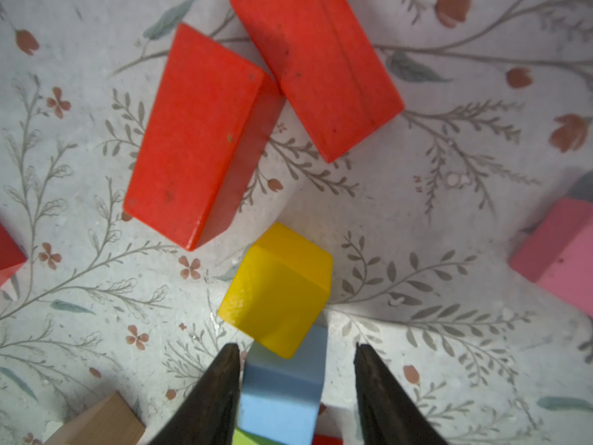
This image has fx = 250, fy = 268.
Q: Please identify which of the surface at 291,262 and the surface at 35,45 is nearest the camera.
A: The surface at 291,262.
Q: Which is further into the scene, the surface at 381,378 or the surface at 103,265?
A: The surface at 103,265.
Q: Estimate the distance from the camera to the surface at 552,85.
A: 81 mm.
Q: Depth of the surface at 245,142 from the viewer?
A: 83 mm.
Q: The surface at 35,45 to the surface at 291,262, how far?
A: 147 mm.
Q: How far back from the lens is the surface at 31,169?
A: 125 mm.
